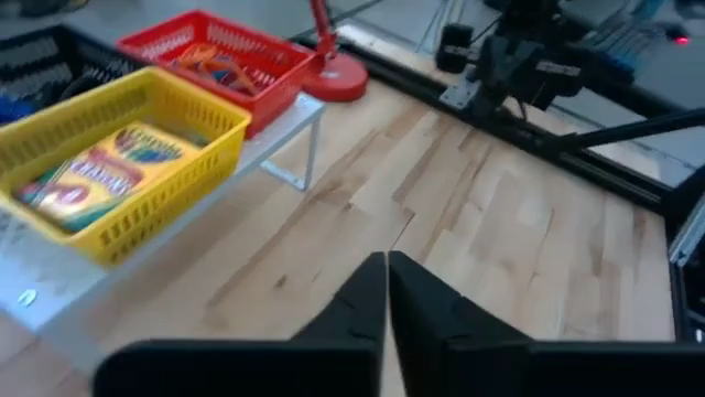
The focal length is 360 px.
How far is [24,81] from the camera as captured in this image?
0.317m

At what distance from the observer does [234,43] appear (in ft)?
1.280

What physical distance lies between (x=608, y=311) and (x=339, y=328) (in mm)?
531

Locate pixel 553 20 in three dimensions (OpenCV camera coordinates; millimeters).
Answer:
(244, -224, 435)

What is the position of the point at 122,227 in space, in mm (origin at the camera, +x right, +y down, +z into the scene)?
(-143, 16, 218)

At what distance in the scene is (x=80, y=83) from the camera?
1.058 ft

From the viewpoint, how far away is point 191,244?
41.6cm

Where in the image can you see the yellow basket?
(165, 131)

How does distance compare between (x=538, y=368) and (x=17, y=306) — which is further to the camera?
(x=17, y=306)

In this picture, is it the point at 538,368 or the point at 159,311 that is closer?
the point at 538,368

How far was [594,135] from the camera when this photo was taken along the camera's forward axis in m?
0.599

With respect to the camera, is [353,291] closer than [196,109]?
Yes

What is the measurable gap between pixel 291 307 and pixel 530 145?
52.6cm

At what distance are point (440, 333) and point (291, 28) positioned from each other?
3.054 m

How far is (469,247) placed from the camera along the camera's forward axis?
489mm

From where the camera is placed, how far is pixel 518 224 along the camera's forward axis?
53.6 cm

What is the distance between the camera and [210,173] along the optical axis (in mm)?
276

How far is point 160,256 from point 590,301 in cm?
53.8
